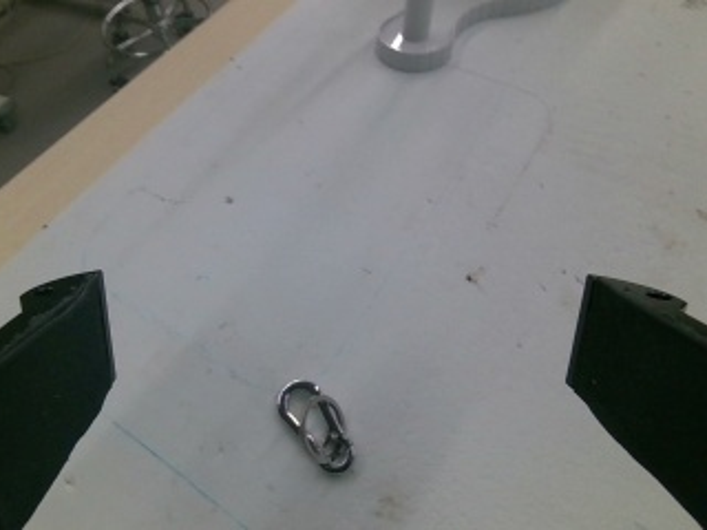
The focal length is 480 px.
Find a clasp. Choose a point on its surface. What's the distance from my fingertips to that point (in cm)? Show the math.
Where the fingertips would meet: pixel (332, 296), depth ≈ 11.4 cm
Clasp: pixel (317, 427), depth ≈ 23.5 cm
Ahead = object depth - fingertip depth = 23.5 - 11.4 = 12.1 cm
Right of the fingertips ≈ 0.3 cm
Down from the fingertips ≈ 7.2 cm
Distance = √(ahead² + right² + down²) = √(12.1² + 0.3² + 7.2²) = 14.1 cm
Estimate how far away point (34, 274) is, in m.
0.295
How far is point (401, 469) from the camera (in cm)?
22.2
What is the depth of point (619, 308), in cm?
8.0
